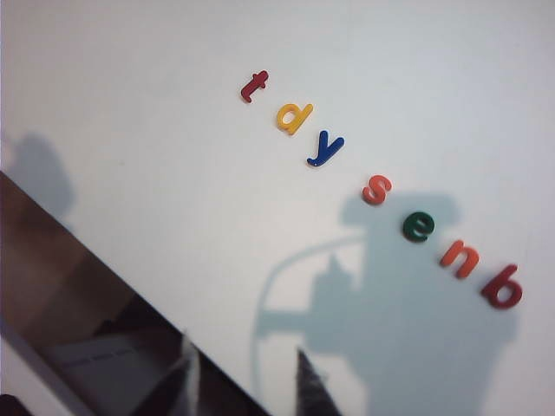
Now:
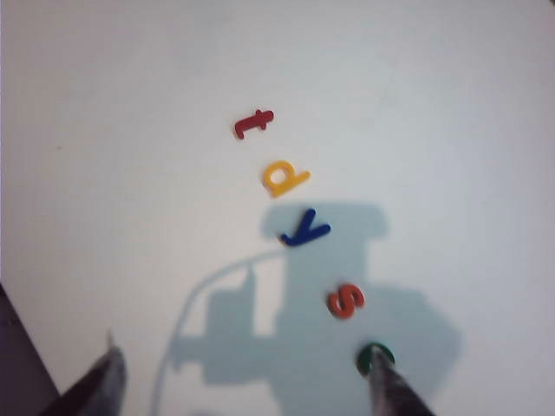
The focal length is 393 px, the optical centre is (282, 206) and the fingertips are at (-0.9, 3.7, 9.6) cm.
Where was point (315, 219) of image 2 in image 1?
[329, 137]
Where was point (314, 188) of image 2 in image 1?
[320, 116]
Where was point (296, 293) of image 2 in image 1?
[334, 200]
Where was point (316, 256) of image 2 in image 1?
[341, 165]
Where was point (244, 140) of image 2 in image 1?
[252, 102]
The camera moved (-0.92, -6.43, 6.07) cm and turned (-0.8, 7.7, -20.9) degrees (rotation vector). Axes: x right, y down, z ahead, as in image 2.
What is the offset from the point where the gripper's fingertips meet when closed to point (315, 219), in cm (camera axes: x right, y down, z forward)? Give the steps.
Same point in image 1: (329, 137)
Lens distortion: small
Corrected for the turn = (329, 137) rotated by (0.8, -7.7, 20.9) degrees = (299, 144)
Shift in y = 144 - 219 = -75 px
Pixels from centre = 144 - 206 = -62 px
Depth = (focal length * move down - pixels from centre * move ahead) / shift = (393 * (-6.43) - (-62) * 6.07) / (-75) = (-2526.99 - (-376.34)) / (-75) = -2150.65 / (-75) = 28.7 cm
Right of the camera = (x - centre x) * depth / focal length = (315 - 282) * 28.7 / 393 = 2.4 cm
Down from the camera = (y - centre y) * depth / focal length = (219 - 206) * 28.7 / 393 = 0.9 cm
Offset = (right, down, depth) - fingertips = (2.4, 0.9, 28.7) - (-0.9, 3.7, 9.6) = (3.3, -2.8, 19.1) cm
Is that point where the fingertips would close? no
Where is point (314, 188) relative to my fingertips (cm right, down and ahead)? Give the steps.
Same point in image 1: (320, 116)
Lens distortion: small
Corrected for the turn = (320, 116) rotated by (0.8, -7.7, 20.9) degrees = (299, 121)
Shift in y = 121 - 188 = -67 px
Pixels from centre = 121 - 206 = -85 px
Depth = (focal length * move down - pixels from centre * move ahead) / shift = (393 * (-6.43) - (-85) * 6.07) / (-67) = (-2526.99 - (-515.95)) / (-67) = -2011.04 / (-67) = 30.0 cm
Right of the camera = (x - centre x) * depth / focal length = (314 - 282) * 30.0 / 393 = 2.4 cm
Down from the camera = (y - centre y) * depth / focal length = (188 - 206) * 30.0 / 393 = -1.4 cm
Offset = (right, down, depth) - fingertips = (2.4, -1.4, 30.0) - (-0.9, 3.7, 9.6) = (3.3, -5.1, 20.4) cm
Is that point where the fingertips would close? no
